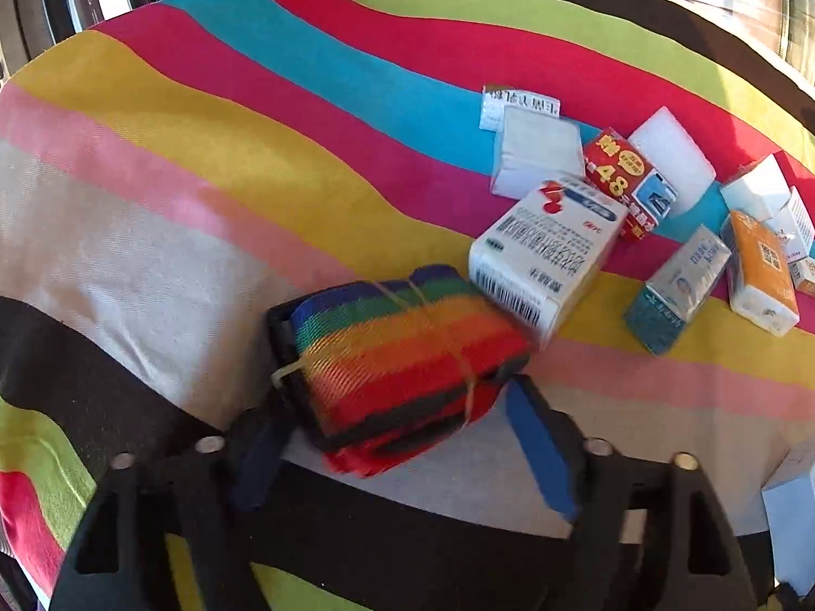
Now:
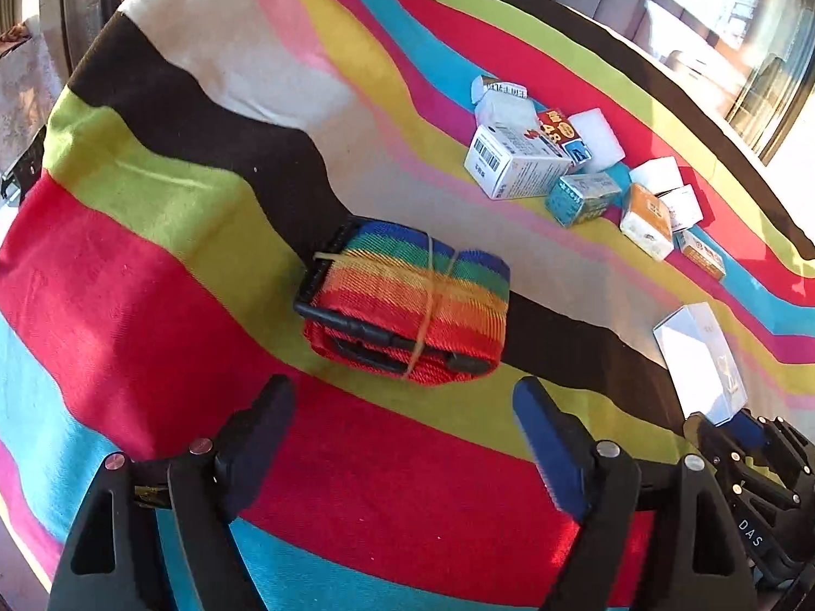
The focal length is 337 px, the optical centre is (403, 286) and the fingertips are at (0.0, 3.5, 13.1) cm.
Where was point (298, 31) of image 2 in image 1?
[152, 183]
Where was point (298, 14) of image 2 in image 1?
[140, 161]
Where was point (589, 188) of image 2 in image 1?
[693, 288]
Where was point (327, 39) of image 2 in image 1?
[204, 172]
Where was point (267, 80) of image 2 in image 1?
[137, 287]
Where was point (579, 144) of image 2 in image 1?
[655, 180]
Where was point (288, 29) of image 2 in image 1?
[137, 188]
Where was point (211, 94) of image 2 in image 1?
[84, 330]
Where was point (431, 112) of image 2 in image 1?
[424, 205]
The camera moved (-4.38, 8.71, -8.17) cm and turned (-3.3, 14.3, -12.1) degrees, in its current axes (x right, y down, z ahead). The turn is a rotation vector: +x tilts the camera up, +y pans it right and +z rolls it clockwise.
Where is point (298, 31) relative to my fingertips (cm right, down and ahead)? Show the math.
In image 1: (152, 183)
Lens distortion: too large to triangulate
Depth ≈ 15.3 cm
Right of the camera ≈ -6.4 cm
Down from the camera ≈ -15.4 cm
Offset = (right, down, depth) − fingertips = (-6.4, -15.4, 15.3) − (0.0, 3.5, 13.1) = (-6.4, -18.9, 2.2) cm
Is that point where the fingertips would close? no
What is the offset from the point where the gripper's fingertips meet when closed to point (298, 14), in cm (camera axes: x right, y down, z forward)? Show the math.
In image 1: (140, 161)
Lens distortion: too large to triangulate
Depth ≈ 14.6 cm
Right of the camera ≈ -6.4 cm
Down from the camera ≈ -16.3 cm
Offset = (right, down, depth) − fingertips = (-6.4, -16.3, 14.6) − (0.0, 3.5, 13.1) = (-6.4, -19.8, 1.5) cm
Is that point where the fingertips would close? no
